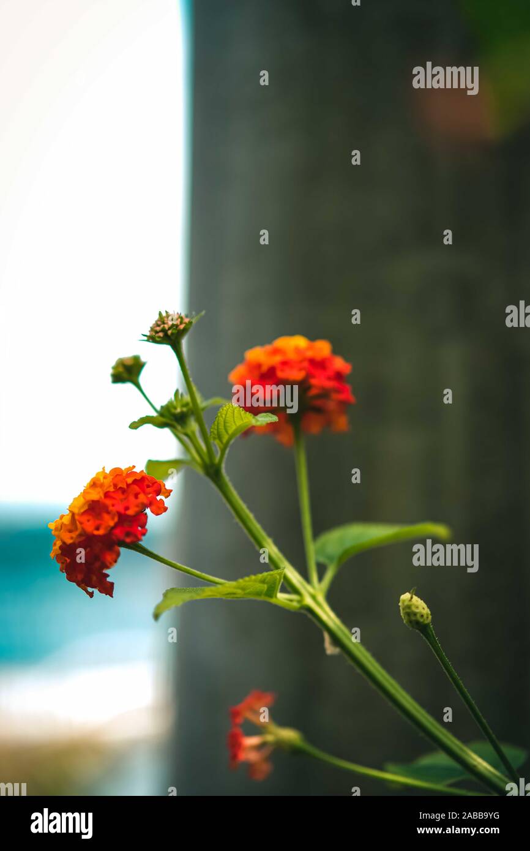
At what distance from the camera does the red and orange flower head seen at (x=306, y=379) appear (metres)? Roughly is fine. Close to 0.26 metres.
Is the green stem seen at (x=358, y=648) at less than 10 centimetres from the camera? no
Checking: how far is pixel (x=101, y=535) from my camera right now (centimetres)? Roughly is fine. It's about 21 centimetres away.
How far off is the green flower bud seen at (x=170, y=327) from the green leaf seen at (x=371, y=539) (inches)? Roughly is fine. approx 3 inches
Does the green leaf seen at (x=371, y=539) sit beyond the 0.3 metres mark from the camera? no
